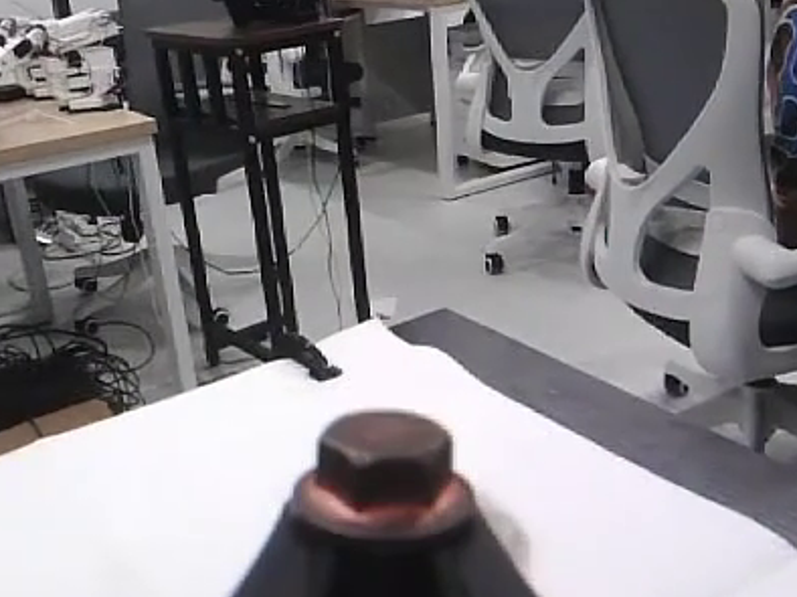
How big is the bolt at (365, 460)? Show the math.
True span ≈ 1.4 cm
Endpoints: (318, 460), (452, 460)
Span in pixels = 452 - 318 = 134 px
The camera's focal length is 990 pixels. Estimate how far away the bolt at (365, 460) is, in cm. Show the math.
Distance from the camera = focal length · true span / span in pixels = 990 · 1.4 / 134 = 10.3 cm
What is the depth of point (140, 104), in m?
2.590
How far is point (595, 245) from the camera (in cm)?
181.5
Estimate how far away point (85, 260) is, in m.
3.215
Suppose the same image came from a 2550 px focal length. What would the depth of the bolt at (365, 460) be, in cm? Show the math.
Distance from the camera = focal length · true span / span in pixels = 2550 · 1.4 / 134 = 26.6 cm
